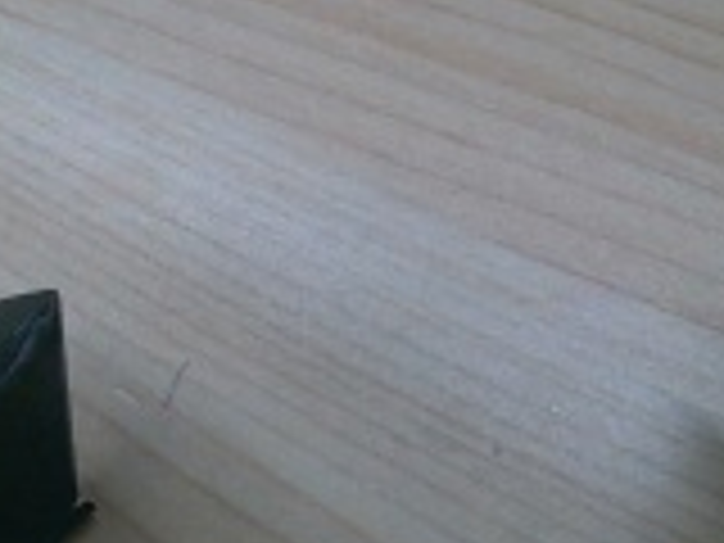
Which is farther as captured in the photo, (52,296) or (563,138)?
(563,138)

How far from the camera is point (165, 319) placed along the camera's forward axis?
0.120 metres

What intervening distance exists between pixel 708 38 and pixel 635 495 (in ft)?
0.227

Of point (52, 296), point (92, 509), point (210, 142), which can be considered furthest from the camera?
point (210, 142)

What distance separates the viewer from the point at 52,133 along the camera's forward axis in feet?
0.433

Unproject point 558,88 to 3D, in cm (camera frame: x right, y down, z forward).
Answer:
(2.7, -2.5, 13.7)

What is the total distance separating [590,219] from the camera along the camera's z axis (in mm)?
128

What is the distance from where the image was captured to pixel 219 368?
4.62 inches

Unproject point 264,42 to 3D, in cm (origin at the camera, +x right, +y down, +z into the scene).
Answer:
(-1.4, -3.2, 13.9)

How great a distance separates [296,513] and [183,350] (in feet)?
0.080

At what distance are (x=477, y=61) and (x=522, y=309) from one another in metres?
0.039

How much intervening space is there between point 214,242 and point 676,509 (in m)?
0.064

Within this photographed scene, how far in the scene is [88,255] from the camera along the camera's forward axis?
12.4 cm

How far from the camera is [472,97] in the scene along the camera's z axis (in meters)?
0.136

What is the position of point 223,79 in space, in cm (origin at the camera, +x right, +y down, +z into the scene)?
(-1.9, -2.7, 13.7)

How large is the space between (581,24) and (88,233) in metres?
0.076

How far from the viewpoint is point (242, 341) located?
119mm

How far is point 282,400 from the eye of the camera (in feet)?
0.379

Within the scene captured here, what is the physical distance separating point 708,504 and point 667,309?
0.079 feet

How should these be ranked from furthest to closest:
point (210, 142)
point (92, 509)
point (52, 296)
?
point (210, 142), point (92, 509), point (52, 296)

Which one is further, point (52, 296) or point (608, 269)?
point (608, 269)

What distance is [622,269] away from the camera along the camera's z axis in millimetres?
125
